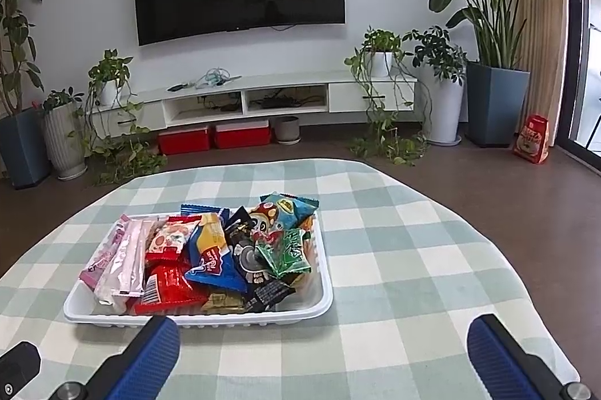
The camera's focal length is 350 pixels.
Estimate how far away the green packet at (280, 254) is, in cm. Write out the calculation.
Actual size ≈ 4.0 cm
Opposite edges: (263, 258), (303, 249)
Size in pixels = √((303 - 263)² + (258 - 249)²) = 41 px
Depth = focal length × actual size / size in pixels = 350 × 4.0 / 41 = 34.1 cm
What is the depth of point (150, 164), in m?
1.905
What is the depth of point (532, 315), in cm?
30.7
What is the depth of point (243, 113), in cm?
198.6
